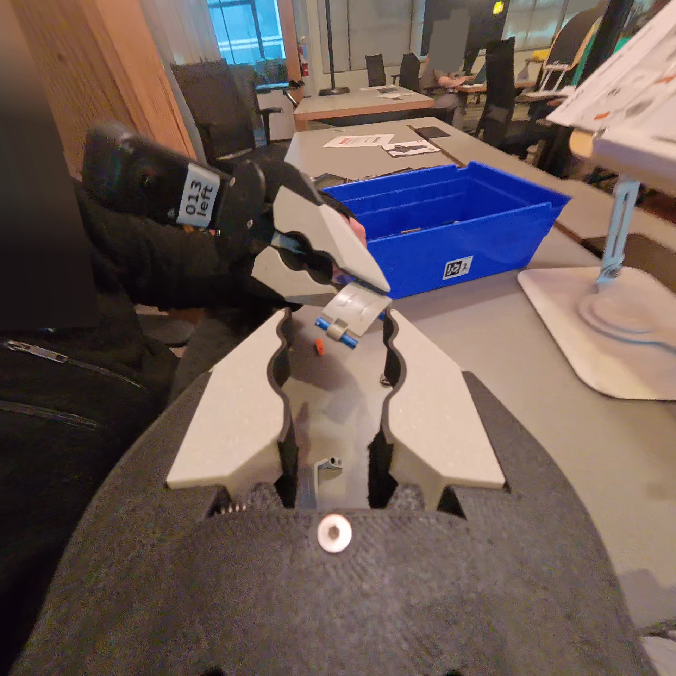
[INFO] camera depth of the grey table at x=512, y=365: 30.9 cm
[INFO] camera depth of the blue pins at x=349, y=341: 14.0 cm
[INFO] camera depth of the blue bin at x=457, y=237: 35.3 cm
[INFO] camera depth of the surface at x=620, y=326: 31.9 cm
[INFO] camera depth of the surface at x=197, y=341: 35.1 cm
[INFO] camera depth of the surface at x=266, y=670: 3.6 cm
